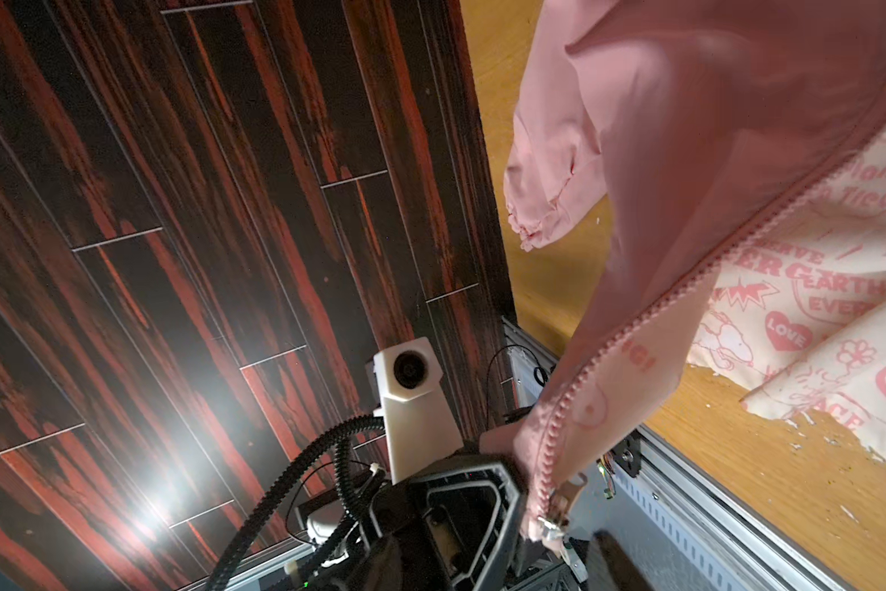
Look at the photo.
How far do the fingertips need to slide left or right to match up with the zipper teeth at (547,450)? In inches, please. A rough figure will do. Reply in plain English.
About 1 in right, I think.

